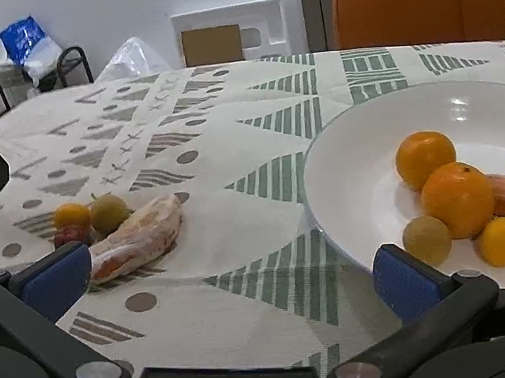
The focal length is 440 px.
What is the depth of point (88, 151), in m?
0.404
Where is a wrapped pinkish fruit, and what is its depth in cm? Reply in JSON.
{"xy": [141, 236], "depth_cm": 26.0}
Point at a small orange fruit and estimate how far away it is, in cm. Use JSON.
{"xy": [72, 217], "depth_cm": 29.0}
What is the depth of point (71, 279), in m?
0.112
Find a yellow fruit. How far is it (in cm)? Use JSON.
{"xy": [501, 241], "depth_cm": 18.3}
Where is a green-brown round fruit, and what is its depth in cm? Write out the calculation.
Pixel: (109, 212)
Endpoints: (91, 225), (124, 200)
Size in pixels = √((124 - 91)² + (225 - 200)²) = 41 px
True size ≈ 2.9 cm
Distance = focal length × true size / size in pixels = 440 × 2.9 / 41 = 31.1 cm
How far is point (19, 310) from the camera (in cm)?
7.0
